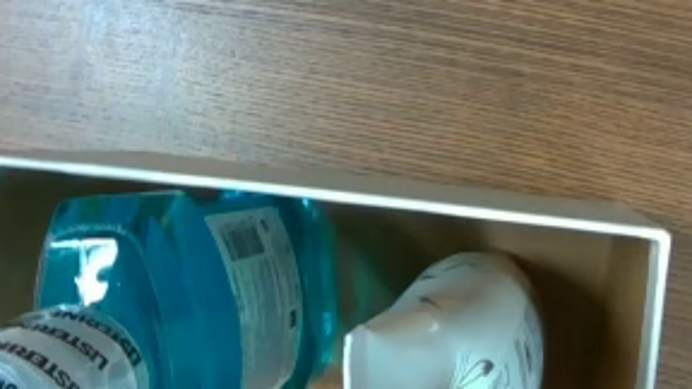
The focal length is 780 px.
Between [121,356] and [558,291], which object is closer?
[121,356]

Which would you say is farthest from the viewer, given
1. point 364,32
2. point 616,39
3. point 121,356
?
point 364,32

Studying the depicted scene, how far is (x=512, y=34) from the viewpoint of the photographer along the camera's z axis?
0.281 metres

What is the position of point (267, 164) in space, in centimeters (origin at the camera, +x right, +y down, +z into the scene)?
(-2.8, -1.1, 30.4)

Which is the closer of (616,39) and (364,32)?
(616,39)

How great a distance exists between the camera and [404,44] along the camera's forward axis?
0.951 ft

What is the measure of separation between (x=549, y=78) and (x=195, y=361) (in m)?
0.169

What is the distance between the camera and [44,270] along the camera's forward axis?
0.177 metres

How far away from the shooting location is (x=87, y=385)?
14.5cm

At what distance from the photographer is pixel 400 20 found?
0.951 ft

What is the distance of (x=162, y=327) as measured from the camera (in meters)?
0.168

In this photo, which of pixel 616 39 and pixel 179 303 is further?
pixel 616 39

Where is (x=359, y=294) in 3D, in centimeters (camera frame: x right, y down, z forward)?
(0.6, 3.7, 29.3)

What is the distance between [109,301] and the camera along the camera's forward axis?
166 millimetres

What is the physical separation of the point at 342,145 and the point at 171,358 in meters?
0.144

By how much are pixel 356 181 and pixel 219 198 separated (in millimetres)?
51

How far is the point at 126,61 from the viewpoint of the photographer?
1.033 ft

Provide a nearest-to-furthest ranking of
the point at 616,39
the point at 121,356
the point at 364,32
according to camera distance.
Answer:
the point at 121,356, the point at 616,39, the point at 364,32

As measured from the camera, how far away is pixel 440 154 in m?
0.289

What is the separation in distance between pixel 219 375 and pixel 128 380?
1.10 inches

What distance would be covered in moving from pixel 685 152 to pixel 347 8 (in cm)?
13.6

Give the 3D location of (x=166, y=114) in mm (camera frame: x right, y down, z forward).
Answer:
(-67, -31, 312)

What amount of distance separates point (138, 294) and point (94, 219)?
0.85 inches
